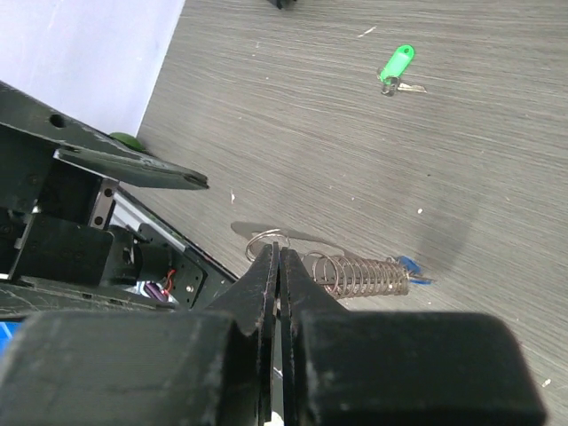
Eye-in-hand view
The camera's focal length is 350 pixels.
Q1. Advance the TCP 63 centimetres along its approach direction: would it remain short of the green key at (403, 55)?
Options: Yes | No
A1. No

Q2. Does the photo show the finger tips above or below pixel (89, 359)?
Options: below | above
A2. above

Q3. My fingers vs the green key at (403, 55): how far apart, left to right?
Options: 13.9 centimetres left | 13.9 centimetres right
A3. 13.9 centimetres right

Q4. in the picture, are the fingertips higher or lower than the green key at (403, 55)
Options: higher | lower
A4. lower

